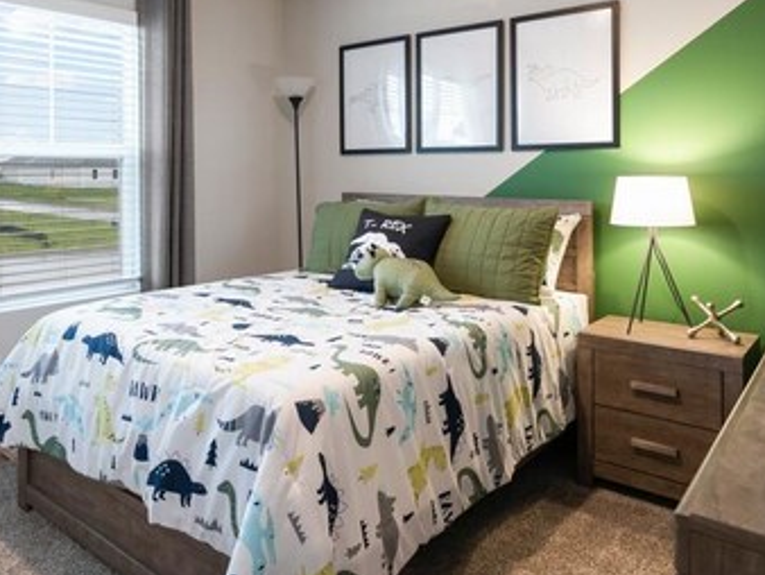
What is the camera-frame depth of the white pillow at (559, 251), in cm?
302.3
